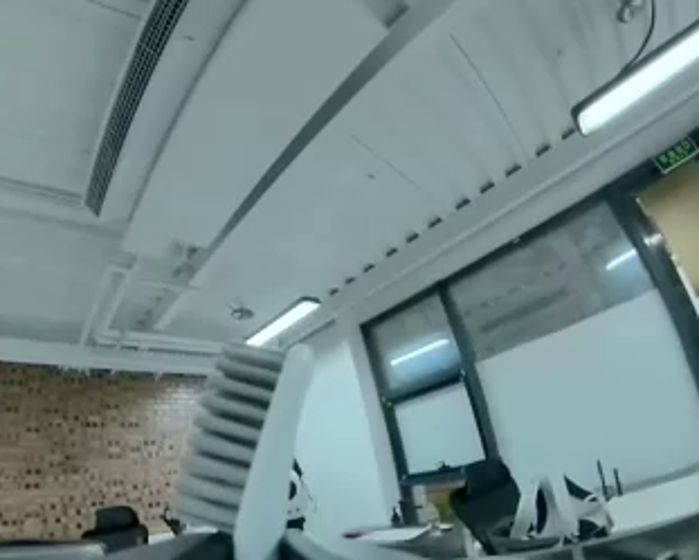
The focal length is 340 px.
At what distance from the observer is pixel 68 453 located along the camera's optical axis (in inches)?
89.91

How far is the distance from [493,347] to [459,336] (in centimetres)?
32.5

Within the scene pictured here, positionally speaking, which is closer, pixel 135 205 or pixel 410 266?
pixel 135 205

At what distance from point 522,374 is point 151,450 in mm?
3716

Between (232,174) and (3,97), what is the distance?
48.39 inches

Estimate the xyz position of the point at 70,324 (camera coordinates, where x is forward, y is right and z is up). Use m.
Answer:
(2.692, -2.773, -0.334)

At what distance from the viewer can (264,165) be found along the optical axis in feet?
5.288

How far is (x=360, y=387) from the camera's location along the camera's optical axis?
3.341 meters

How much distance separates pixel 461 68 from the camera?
6.341ft

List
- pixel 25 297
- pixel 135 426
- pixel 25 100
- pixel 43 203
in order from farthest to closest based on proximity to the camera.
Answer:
1. pixel 135 426
2. pixel 25 297
3. pixel 43 203
4. pixel 25 100

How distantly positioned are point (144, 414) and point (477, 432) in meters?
3.400

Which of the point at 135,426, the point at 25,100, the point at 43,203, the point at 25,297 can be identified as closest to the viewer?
the point at 25,100

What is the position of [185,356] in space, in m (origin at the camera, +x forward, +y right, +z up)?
(3.542, -1.871, -0.840)

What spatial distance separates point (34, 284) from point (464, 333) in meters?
3.819

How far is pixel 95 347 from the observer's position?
2.791m

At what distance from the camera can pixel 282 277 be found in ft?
10.619

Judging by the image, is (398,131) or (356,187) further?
(356,187)

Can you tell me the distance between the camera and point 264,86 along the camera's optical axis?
4.189 ft

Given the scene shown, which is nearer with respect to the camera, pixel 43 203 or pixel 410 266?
pixel 43 203

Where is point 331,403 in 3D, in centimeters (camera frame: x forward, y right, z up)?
(349.4, -15.7, -130.3)

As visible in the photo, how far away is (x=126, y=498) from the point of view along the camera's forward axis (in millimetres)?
2476

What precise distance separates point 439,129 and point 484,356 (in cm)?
187.6

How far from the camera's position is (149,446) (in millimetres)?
2926
